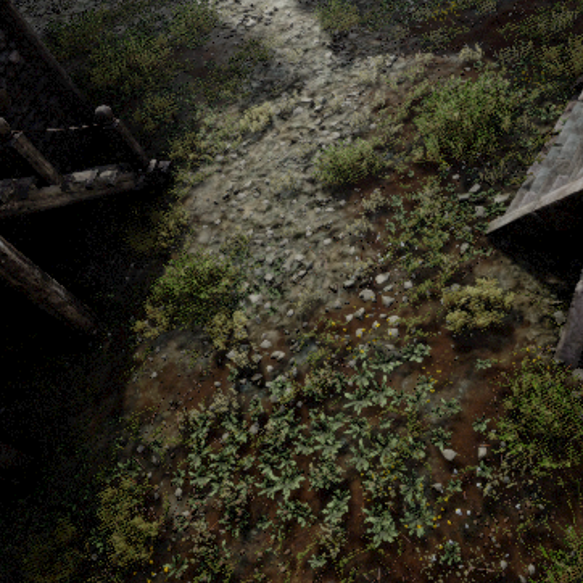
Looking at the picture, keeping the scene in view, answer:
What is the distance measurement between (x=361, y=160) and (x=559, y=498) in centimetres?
656

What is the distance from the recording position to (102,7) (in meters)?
16.4

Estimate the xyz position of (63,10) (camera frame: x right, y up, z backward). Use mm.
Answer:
(-6933, 8773, -17395)

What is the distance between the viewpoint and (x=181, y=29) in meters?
13.6

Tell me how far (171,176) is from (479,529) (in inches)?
351

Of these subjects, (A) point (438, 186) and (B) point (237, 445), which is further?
(A) point (438, 186)

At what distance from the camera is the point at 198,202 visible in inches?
412

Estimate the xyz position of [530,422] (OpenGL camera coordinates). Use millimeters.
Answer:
(2848, -1557, -5752)

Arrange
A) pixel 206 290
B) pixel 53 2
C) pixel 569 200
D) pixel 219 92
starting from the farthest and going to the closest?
pixel 53 2 → pixel 219 92 → pixel 206 290 → pixel 569 200

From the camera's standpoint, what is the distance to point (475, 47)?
10517 millimetres

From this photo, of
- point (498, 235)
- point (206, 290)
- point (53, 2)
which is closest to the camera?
point (498, 235)

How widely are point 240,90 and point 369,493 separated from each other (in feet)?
32.0

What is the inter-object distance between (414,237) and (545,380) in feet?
10.1

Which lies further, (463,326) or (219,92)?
(219,92)

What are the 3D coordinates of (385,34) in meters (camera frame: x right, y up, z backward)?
(2.27, 6.04, -11.96)

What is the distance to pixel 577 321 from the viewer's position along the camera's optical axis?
5.85 metres

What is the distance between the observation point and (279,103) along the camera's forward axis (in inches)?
454

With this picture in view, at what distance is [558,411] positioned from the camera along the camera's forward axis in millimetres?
5749

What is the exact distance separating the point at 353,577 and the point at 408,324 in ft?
10.7

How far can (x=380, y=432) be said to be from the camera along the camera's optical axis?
6414 millimetres

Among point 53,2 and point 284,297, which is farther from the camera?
point 53,2

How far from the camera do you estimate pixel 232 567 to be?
607 centimetres

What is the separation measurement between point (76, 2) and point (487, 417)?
59.6 ft
